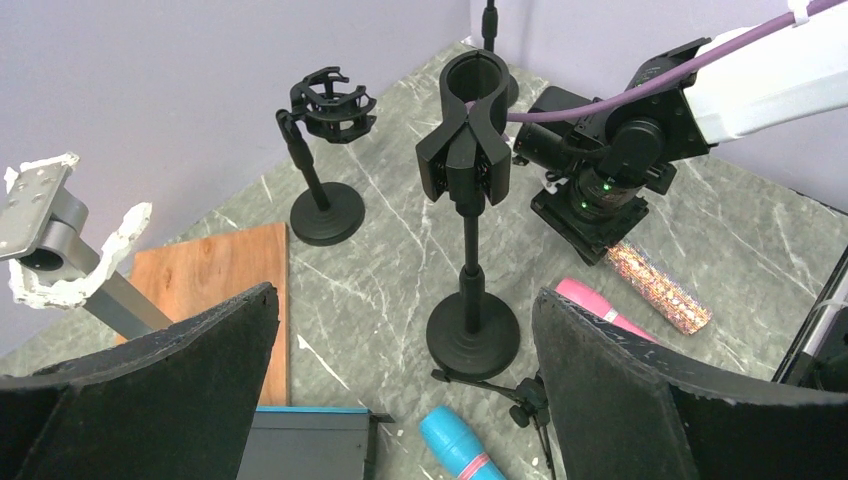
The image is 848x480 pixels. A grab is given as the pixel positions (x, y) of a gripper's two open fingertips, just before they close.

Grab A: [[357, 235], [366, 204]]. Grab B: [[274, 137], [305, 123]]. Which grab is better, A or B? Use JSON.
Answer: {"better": "B", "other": "slips"}

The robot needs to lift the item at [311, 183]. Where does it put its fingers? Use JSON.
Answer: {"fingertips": [[275, 139], [307, 127]]}

